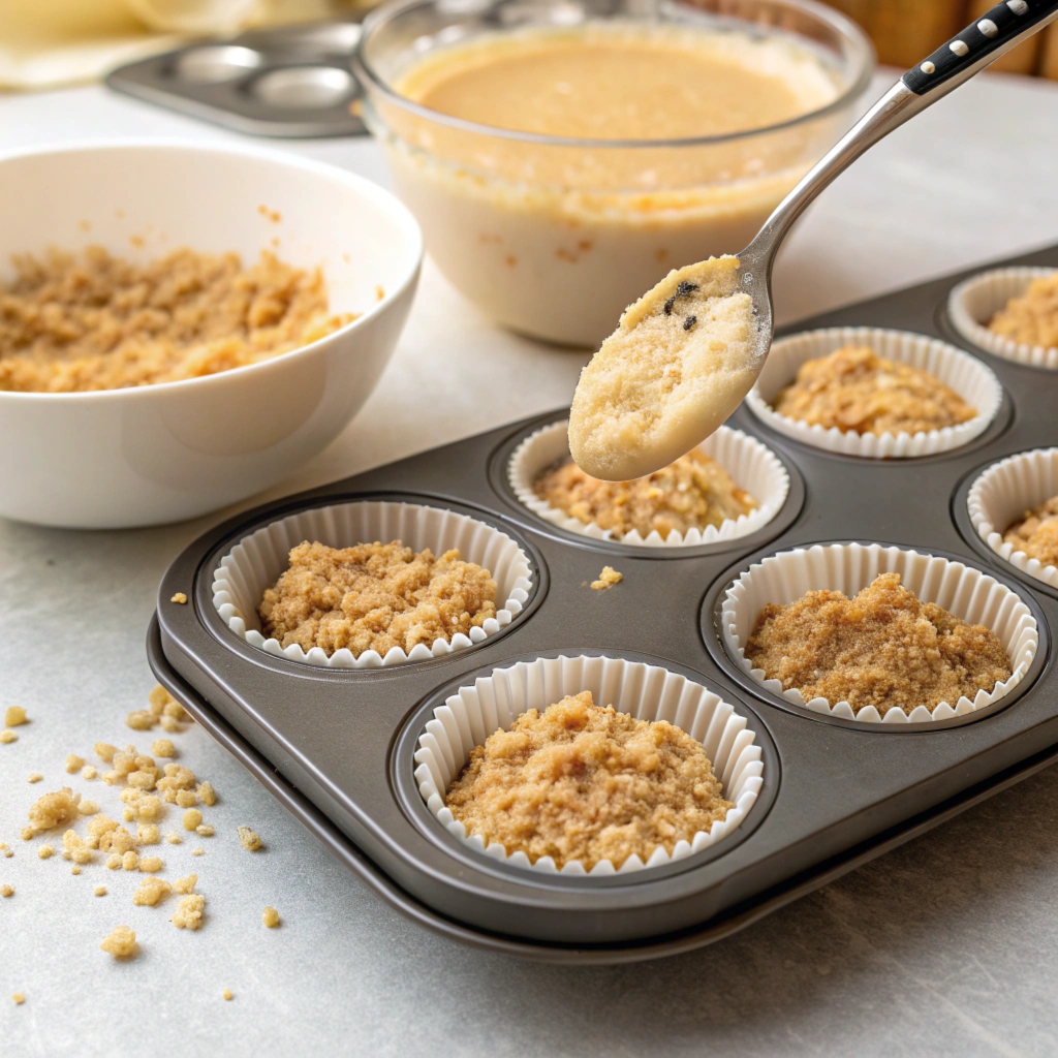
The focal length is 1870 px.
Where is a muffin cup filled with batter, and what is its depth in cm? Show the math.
Position in the image: (624, 699)
Edges: (422, 738), (760, 753)
Size in the image = sqrt((760 - 422)**2 + (753 - 738)**2) = 338 px
True size ~ 7.4 cm
Depth = focal length * true size / size in the image = 1870 * 7.4 / 338 = 40.9 cm
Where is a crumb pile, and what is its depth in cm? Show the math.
Position in the image: (586, 786)
Edges: (450, 786), (719, 786)
Size in the image = 719 - 450 = 269 px
True size ~ 5.5 cm
Depth = focal length * true size / size in the image = 1870 * 5.5 / 269 = 38.2 cm
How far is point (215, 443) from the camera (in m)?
0.45
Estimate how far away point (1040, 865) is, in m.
0.40
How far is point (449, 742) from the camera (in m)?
0.40
